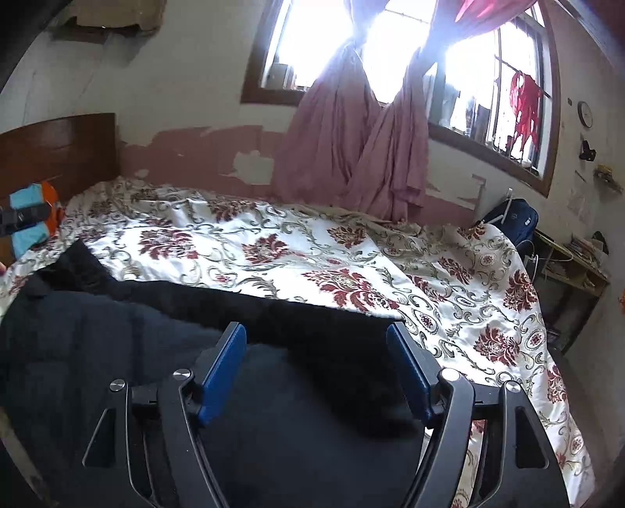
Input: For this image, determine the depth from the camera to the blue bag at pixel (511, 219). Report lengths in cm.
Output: around 82.4 centimeters
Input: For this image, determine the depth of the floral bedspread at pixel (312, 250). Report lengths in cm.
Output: around 71.4 centimeters
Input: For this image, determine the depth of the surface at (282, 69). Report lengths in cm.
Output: around 86.6 centimeters
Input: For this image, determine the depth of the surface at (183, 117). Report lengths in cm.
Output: around 95.4 centimeters
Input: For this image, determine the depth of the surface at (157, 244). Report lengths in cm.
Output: around 48.4 centimeters
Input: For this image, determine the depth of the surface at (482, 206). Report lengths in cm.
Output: around 99.6 centimeters
